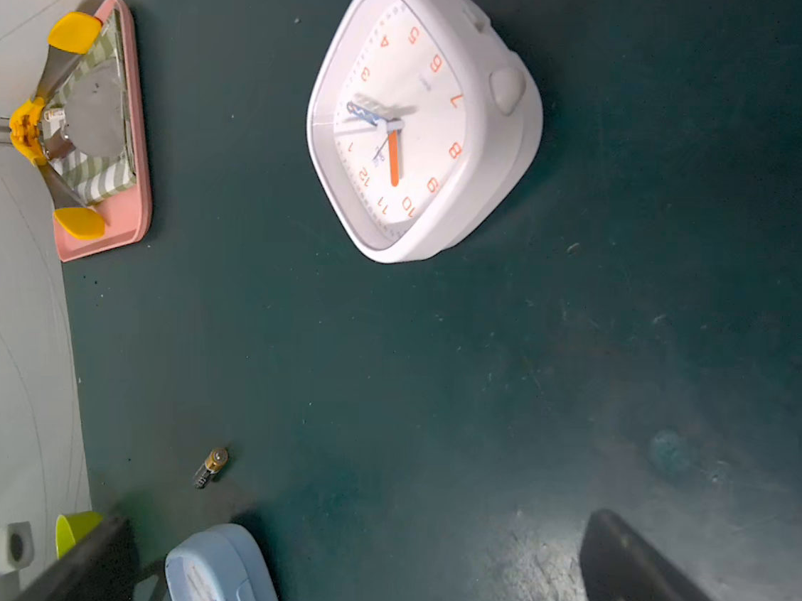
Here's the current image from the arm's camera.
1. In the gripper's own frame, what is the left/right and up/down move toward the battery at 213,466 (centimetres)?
10.8 centimetres left; 21.1 centimetres down
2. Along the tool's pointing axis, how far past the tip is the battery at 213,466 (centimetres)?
21.4 centimetres
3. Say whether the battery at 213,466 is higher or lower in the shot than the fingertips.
higher
